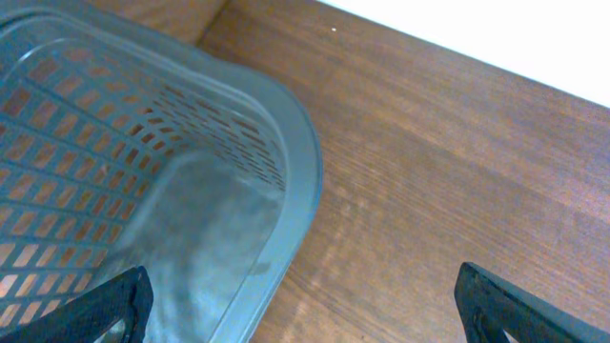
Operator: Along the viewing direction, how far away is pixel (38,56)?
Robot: 25.3 centimeters.
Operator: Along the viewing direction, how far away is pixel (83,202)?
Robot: 38.0 centimeters.
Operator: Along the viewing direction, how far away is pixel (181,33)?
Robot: 52.9 centimeters.
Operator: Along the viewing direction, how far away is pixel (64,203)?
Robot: 35.8 centimeters.
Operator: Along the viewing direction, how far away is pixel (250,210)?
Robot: 44.6 centimeters.
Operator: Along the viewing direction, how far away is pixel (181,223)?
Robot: 45.8 centimeters.
